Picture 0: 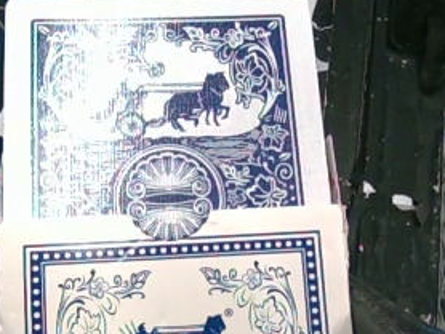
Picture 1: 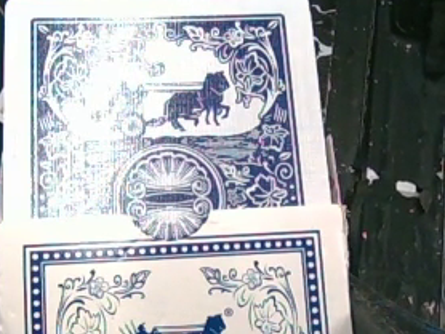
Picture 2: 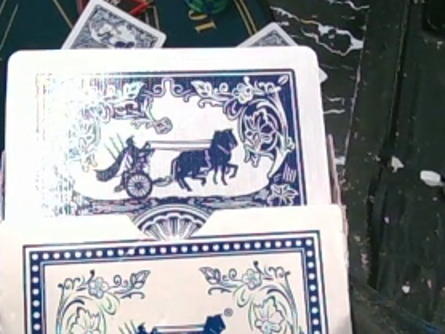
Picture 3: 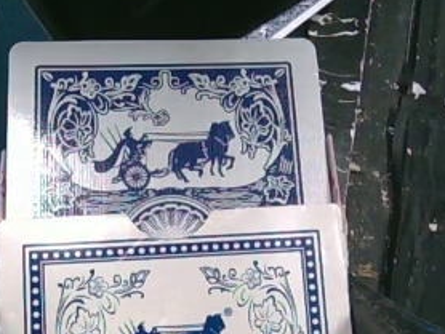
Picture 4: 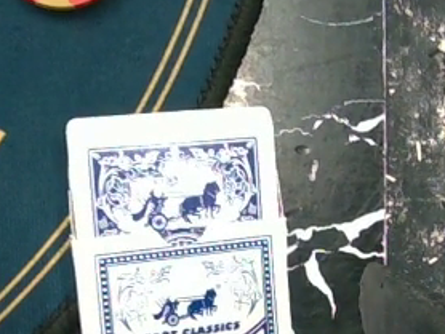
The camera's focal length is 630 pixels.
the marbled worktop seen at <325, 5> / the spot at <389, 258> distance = 9.3 centimeters
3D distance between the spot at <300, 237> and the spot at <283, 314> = 3.3 centimeters
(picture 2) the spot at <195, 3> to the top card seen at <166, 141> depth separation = 37.6 centimeters
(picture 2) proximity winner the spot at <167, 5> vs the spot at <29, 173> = The spot at <29, 173>
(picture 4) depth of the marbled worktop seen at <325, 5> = 22.5 centimeters
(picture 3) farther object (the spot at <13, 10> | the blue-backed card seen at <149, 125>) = The spot at <13, 10>
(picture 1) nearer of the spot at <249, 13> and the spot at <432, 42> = The spot at <249, 13>
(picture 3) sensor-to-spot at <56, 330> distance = 10.6 centimeters
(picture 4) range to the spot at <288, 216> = 21.9 centimeters
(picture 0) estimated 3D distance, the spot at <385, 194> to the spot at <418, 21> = 15.7 centimeters
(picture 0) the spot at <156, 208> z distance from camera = 11.7 centimeters
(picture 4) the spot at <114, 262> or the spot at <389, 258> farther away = The spot at <389, 258>
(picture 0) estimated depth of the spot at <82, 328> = 10.8 centimeters
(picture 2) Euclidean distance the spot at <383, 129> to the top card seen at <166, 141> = 40.6 centimeters
